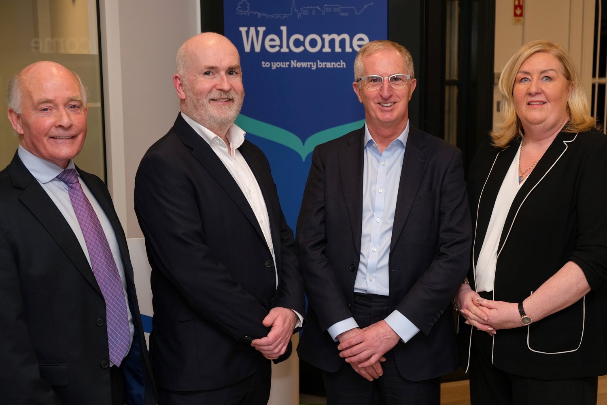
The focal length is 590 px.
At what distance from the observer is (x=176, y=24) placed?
365 centimetres

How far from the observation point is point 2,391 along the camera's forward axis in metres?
1.51

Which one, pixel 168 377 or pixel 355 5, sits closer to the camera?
pixel 168 377

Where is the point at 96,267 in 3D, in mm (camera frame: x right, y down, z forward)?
(-625, 195, 1776)

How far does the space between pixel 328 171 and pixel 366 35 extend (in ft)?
4.73

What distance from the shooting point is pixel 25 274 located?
158 centimetres

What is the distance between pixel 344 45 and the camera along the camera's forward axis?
3.49 m

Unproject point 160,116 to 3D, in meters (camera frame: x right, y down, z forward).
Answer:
(-0.87, -0.53, 3.58)

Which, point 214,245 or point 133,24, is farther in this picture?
point 133,24

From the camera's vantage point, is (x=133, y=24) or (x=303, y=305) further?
(x=133, y=24)

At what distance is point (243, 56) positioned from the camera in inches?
143

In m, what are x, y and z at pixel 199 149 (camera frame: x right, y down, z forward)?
(-0.37, -0.19, 2.09)

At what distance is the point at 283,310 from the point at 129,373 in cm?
56

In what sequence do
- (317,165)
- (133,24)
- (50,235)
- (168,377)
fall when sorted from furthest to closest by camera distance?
(133,24) > (317,165) > (168,377) > (50,235)

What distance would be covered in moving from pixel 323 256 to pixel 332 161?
0.39m

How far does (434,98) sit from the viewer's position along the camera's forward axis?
3.81 m

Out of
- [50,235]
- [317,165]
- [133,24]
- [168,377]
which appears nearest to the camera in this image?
[50,235]

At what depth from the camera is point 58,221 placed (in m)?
1.66

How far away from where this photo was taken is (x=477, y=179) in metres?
2.35

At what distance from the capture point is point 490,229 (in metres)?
2.20

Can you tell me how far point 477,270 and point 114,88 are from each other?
213 centimetres

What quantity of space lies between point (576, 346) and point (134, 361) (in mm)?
1496

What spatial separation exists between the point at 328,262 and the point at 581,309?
0.91 meters
